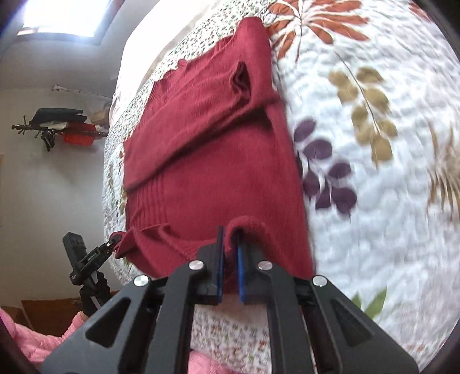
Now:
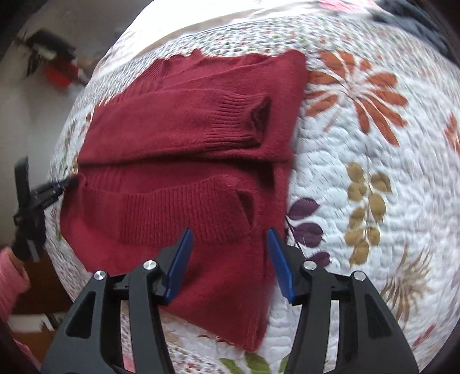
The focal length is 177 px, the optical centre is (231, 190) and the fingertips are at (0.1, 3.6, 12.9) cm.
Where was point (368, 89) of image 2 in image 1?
[316, 11]
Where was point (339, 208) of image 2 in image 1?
[337, 115]
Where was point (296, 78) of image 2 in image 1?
[256, 36]
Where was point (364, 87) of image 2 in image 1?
[312, 11]
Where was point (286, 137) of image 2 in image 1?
[265, 82]
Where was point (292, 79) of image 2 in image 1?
[253, 39]
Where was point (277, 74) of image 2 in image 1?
[242, 42]
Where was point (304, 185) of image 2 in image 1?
[297, 111]
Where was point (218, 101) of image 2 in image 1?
[210, 87]
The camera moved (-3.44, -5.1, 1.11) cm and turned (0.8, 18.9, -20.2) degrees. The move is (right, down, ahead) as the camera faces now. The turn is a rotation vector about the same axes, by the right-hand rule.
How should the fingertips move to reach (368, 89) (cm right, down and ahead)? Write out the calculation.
In image 1: (316, 11)
Lens distortion: too large to triangulate
Depth ≈ 13.9 cm
Right of the camera ≈ 16.5 cm
Down from the camera ≈ -12.1 cm
From the fingertips = (right, down, depth) - fingertips = (16.5, -12.1, 13.9) - (0.1, 3.6, 12.9) = (16.4, -15.7, 1.0) cm
Is that point where the fingertips would close? no
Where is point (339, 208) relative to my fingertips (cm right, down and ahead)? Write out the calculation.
In image 1: (337, 115)
Lens distortion: too large to triangulate
Depth ≈ 13.8 cm
Right of the camera ≈ 9.8 cm
Down from the camera ≈ 1.7 cm
From the fingertips = (right, down, depth) - fingertips = (9.8, 1.7, 13.8) - (0.1, 3.6, 12.9) = (9.7, -1.9, 0.9) cm
Is that point where the fingertips would close? no
